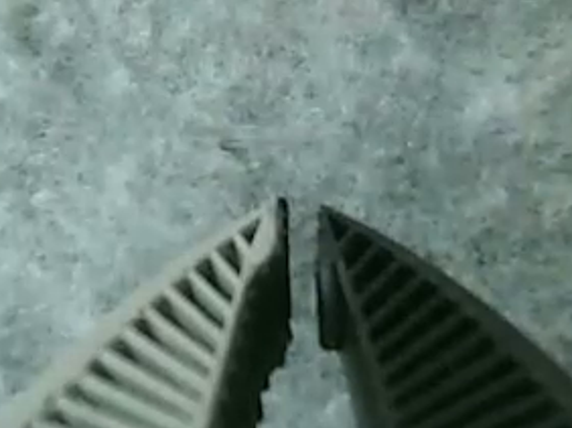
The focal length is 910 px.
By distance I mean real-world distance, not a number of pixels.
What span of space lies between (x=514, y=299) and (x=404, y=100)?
3.6 centimetres

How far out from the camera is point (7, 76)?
153mm

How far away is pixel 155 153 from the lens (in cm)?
14.8

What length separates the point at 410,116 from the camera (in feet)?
0.472

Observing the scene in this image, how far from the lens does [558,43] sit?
0.143 m

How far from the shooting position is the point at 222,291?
0.371ft

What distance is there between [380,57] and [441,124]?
1.5cm

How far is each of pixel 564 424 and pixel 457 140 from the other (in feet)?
0.214

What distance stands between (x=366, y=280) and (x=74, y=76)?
0.065 m

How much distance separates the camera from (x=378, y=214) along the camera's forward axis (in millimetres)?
143

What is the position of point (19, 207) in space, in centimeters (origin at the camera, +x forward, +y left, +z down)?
(15.0, 4.2, -0.1)

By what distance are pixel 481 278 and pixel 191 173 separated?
0.159 feet

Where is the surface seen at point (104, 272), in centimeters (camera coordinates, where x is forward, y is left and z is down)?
(14.7, 2.8, 0.9)

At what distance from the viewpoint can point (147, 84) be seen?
5.93 inches

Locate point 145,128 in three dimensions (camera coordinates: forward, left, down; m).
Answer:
(0.149, 0.022, -0.014)

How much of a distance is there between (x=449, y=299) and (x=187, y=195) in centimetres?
5.6

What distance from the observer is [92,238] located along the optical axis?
148 millimetres

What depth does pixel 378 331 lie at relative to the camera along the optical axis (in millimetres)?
104
